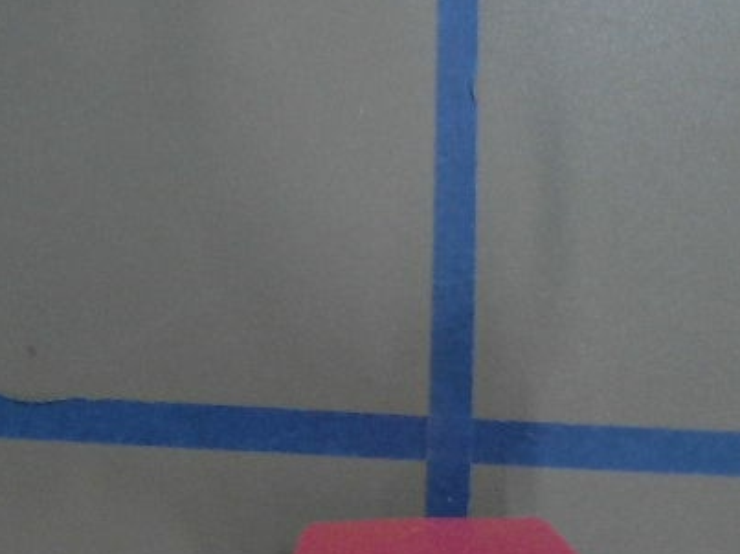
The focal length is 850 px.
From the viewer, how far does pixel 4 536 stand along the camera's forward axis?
19.6 centimetres

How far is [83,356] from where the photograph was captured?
199 millimetres

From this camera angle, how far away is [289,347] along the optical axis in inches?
7.84

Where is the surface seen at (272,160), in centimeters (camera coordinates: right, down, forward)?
(-2.3, -2.8, 20.3)

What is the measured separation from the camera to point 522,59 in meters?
0.205

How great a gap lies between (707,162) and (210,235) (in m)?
0.120

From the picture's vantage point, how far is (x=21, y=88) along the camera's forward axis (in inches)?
8.06

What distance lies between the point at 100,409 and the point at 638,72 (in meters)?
0.151

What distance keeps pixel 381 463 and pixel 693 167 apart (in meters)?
0.102

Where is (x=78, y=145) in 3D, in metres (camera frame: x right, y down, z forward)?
(-0.070, -0.032, 0.203)

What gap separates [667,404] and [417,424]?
0.058 meters

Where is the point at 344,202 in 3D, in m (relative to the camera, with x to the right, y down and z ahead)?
(-0.006, -0.018, 0.202)

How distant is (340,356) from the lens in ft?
0.652

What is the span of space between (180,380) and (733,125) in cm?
14.5

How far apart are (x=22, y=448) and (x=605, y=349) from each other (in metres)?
0.135

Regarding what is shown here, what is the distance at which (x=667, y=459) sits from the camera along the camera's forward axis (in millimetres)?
197

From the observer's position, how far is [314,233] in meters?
0.201

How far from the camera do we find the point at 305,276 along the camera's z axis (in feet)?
0.658
